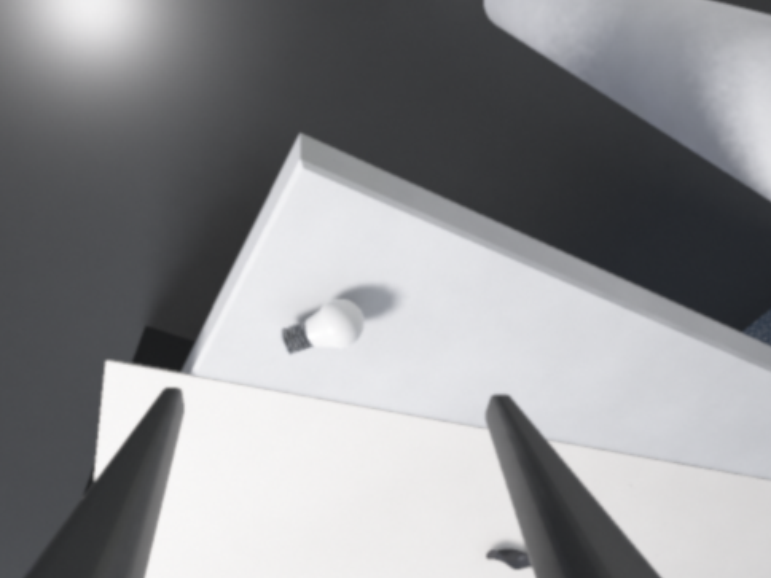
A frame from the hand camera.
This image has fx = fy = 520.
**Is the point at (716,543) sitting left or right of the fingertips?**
right

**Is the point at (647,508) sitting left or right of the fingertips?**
right

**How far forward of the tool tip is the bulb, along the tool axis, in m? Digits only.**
0.062

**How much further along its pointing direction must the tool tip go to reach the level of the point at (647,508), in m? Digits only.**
0.081

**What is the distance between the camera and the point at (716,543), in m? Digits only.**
0.336

